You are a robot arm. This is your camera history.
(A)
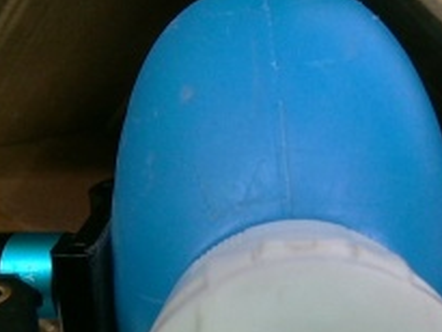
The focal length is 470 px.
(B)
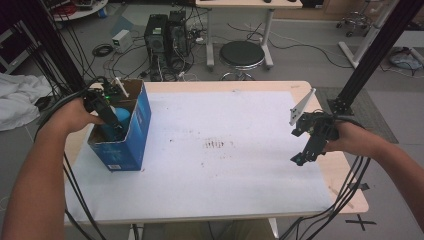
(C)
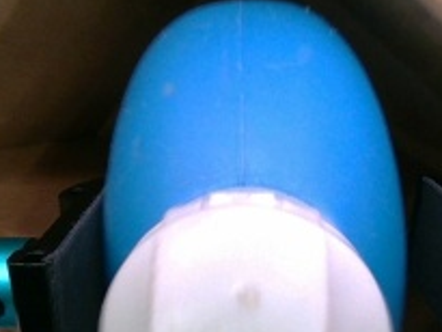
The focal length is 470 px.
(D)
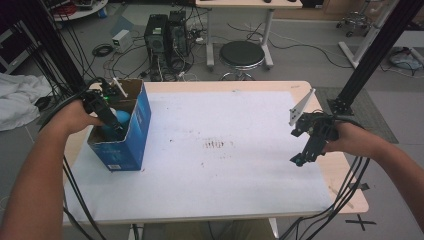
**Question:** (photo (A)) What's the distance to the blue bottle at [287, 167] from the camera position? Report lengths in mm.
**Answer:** Maybe 75 millimetres.

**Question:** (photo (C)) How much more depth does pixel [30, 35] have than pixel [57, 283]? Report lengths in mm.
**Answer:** 46 millimetres, approximately.

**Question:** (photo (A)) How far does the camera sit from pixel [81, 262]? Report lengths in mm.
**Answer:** Depth: 78 millimetres.

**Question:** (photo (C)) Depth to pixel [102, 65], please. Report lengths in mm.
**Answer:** Approximately 164 millimetres.

